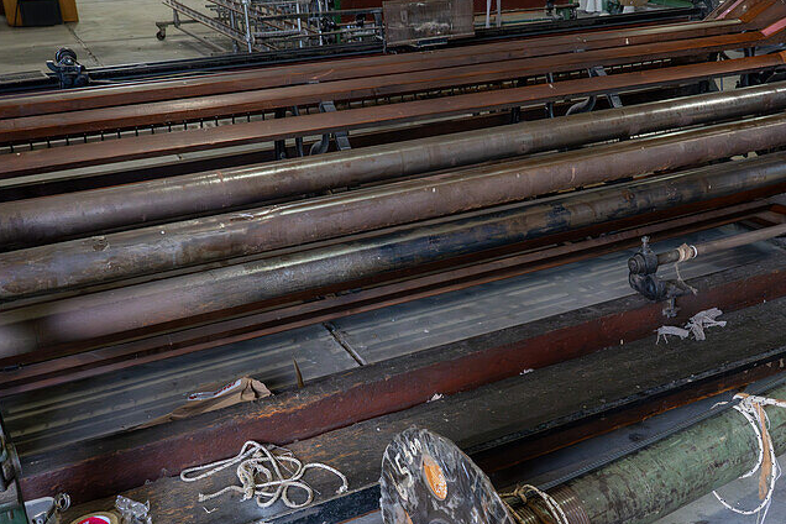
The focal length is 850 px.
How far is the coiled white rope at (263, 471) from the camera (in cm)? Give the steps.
Opposite edges: (181, 472), (348, 487)
Actual size ~ 37.5 cm
Size in the image = sqrt((348 - 181)**2 + (487 - 472)**2) = 168 px
Distance from the camera = focal length * actual size / size in the image = 850 * 37.5 / 168 = 189.7 cm
